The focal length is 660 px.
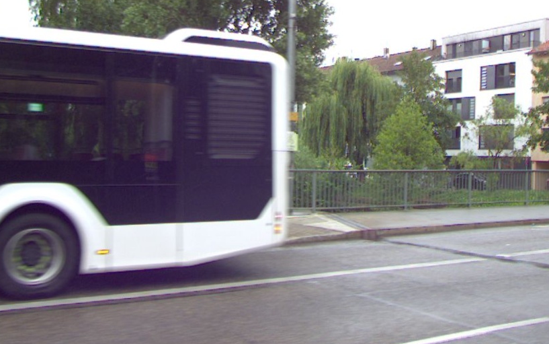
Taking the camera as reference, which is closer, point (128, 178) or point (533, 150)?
point (128, 178)

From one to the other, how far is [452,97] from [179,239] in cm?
6500

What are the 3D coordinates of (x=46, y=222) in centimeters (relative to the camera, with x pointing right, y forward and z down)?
(-247, 710, 52)

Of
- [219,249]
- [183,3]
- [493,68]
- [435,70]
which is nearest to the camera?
[219,249]

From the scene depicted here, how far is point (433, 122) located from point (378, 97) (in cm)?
522

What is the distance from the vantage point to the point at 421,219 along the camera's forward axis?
14.0 m

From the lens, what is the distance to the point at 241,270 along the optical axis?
876 centimetres

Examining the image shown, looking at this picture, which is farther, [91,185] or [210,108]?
[210,108]

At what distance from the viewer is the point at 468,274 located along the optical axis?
8.31 metres

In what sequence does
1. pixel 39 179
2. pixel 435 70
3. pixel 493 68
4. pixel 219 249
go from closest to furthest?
pixel 39 179 → pixel 219 249 → pixel 435 70 → pixel 493 68

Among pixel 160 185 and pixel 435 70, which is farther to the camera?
pixel 435 70

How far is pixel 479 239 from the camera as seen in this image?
38.2ft

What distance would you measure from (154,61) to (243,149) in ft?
5.33

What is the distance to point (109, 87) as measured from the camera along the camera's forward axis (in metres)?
9.62

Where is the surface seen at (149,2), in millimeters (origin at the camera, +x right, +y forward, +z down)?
(-3779, 19759, -4923)

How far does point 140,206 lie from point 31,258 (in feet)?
4.37

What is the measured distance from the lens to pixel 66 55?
290 inches

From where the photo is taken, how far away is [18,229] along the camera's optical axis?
23.1 ft

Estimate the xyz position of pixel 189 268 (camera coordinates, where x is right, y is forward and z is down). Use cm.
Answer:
(-110, 847, 118)

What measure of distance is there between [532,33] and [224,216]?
6075cm

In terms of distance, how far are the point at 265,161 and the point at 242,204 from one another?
2.15 feet

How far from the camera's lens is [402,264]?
905 centimetres

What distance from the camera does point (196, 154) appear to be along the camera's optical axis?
826 centimetres
